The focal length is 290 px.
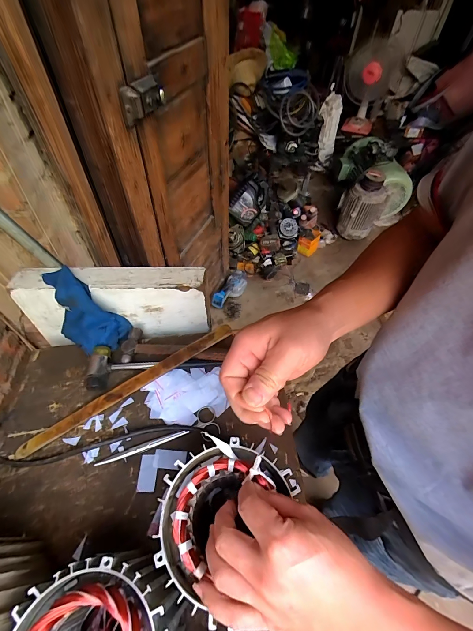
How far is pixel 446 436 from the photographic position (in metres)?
0.262

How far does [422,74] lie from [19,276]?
6.307 feet

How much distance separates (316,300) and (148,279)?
343 mm

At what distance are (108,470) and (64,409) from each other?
132 millimetres

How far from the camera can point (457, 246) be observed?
237mm

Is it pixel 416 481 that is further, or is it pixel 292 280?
pixel 292 280

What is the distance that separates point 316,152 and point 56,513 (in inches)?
68.89

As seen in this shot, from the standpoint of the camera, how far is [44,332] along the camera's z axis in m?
0.570

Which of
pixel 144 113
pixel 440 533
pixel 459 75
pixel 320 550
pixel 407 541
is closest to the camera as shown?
pixel 320 550

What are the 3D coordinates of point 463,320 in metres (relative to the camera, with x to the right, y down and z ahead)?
(0.185, 0.004, 0.236)

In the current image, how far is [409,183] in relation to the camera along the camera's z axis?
1.405 m

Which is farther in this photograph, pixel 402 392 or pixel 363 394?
pixel 363 394

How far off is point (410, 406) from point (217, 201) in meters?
0.966

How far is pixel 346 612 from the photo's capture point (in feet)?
0.653

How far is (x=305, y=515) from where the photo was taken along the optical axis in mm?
244

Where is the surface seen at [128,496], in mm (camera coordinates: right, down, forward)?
(-156, 261, 416)

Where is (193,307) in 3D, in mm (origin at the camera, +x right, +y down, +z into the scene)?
(-82, -16, 554)

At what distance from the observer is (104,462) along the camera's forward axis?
43.9 cm

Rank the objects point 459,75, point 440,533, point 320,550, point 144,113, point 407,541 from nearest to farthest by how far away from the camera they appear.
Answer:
point 320,550, point 440,533, point 407,541, point 144,113, point 459,75

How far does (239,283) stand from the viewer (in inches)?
57.61

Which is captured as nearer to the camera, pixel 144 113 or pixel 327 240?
pixel 144 113

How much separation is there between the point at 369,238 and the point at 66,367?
163.1cm

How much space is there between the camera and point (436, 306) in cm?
25.4
